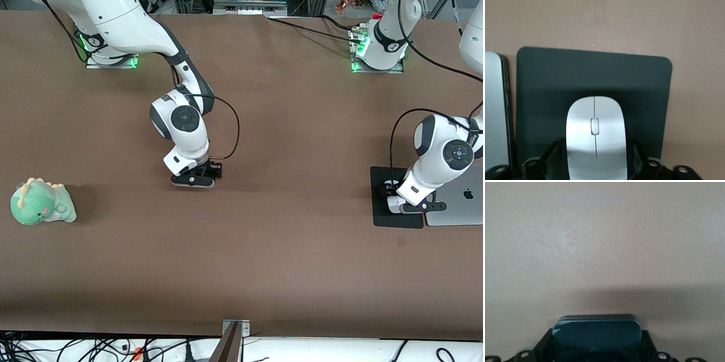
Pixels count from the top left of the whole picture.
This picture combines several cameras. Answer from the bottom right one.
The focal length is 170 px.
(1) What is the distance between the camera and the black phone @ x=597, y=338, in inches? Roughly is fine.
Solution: 5 in or so.
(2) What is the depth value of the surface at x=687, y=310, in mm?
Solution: Roughly 145 mm.
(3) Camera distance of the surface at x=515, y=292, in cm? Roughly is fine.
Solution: Looks like 15 cm.
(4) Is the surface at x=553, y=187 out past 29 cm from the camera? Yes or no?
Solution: No
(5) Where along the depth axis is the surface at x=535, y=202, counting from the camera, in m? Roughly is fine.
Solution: Depth: 0.15 m.
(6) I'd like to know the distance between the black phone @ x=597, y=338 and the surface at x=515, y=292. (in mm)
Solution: Just about 84 mm.
